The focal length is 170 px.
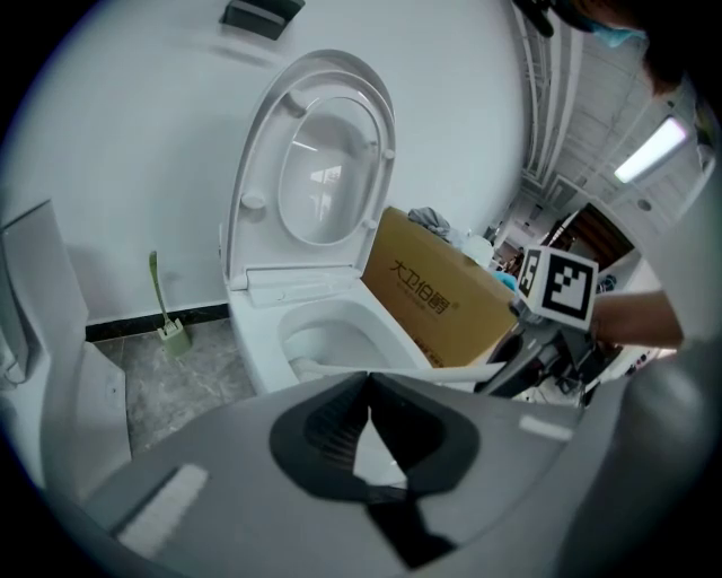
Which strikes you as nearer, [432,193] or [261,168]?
[261,168]

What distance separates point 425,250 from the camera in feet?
2.409

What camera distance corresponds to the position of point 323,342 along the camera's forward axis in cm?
51.6

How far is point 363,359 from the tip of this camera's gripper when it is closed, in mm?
414

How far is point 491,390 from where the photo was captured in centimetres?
15.1

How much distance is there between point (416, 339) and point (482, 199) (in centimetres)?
193.0

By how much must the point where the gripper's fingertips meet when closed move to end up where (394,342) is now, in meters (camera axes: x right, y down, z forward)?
(0.068, 0.085, 0.309)

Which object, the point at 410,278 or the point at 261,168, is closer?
the point at 261,168

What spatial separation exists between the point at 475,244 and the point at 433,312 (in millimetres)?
342

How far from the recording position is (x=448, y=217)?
1.392 meters

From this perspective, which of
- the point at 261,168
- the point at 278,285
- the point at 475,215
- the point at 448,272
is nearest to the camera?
the point at 261,168

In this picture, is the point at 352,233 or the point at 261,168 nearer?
the point at 261,168

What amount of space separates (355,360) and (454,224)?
1.667 metres

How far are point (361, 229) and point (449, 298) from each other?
0.481 metres

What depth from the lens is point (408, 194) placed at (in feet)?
2.951

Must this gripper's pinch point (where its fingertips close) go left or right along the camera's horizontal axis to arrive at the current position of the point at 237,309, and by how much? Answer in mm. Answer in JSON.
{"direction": "left", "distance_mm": 253}

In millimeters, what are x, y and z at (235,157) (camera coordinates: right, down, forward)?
(-365, -371, 342)

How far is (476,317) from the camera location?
61.8 centimetres

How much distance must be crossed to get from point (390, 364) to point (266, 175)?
493 millimetres

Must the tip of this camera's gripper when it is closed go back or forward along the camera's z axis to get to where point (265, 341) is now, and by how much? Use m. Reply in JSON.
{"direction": "forward", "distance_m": 0.159}

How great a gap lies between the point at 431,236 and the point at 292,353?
2.291 feet

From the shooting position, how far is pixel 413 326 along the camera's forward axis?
0.821 metres

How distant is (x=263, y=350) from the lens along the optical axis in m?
0.254

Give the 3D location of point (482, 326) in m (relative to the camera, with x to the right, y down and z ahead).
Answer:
(0.479, 0.157, 0.606)

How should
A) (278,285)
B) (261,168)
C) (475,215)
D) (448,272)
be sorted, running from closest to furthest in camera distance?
(261,168) < (278,285) < (448,272) < (475,215)

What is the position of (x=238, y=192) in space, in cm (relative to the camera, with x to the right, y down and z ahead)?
(-20.5, -15.7, 22.0)

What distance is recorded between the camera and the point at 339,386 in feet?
0.274
